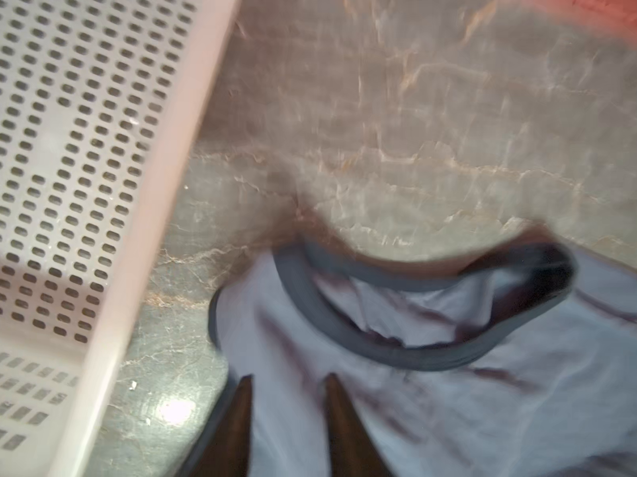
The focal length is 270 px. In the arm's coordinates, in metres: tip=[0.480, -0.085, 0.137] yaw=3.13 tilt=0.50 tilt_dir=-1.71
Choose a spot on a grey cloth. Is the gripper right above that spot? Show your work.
Grey cloth: pixel (561, 403)
Going straight down, the gripper lands at: (279, 308)
Gap right in the image ≈ 0.237 m
Gap up in the image ≈ -0.079 m
Image right, in the arm's axes = (cos(yaw), sin(yaw)) = (cos(3.13), sin(3.13)) = (-1.000, 0.012)
Image up, in the arm's axes = (-sin(yaw), cos(yaw)) = (-0.012, -1.000)
Move = gap right · image right + gap up · image up = 0.237 · (-1.000, 0.012) + (-0.079) · (-0.012, -1.000) = (-0.236, 0.082) m
Goal = tip + move = (0.480, -0.085) + (-0.236, 0.082) = (0.244, -0.003) m
Distance to move = √((-0.236)² + 0.082²) = 0.250 m
Lined up (within 0.02 m)? 0.250 ≥ 0.02, so no
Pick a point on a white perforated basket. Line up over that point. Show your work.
White perforated basket: pixel (59, 93)
Going straight down, the gripper lands at: (279, 308)
Gap right in the image ≈ -0.162 m
Gap up in the image ≈ 0.152 m
Image right, in the arm's axes = (cos(yaw), sin(yaw)) = (cos(3.13), sin(3.13)) = (-1.000, 0.012)
Image up, in the arm's axes = (-sin(yaw), cos(yaw)) = (-0.012, -1.000)
Move = gap right · image right + gap up · image up = -0.162 · (-1.000, 0.012) + 0.152 · (-0.012, -1.000) = (0.160, -0.154) m
Goal = tip + move = (0.480, -0.085) + (0.160, -0.154) = (0.640, -0.239) m
Distance to move = √(0.160² + (-0.154)²) = 0.222 m
Already lined up (within 0.02 m)? 0.222 ≥ 0.02, so no
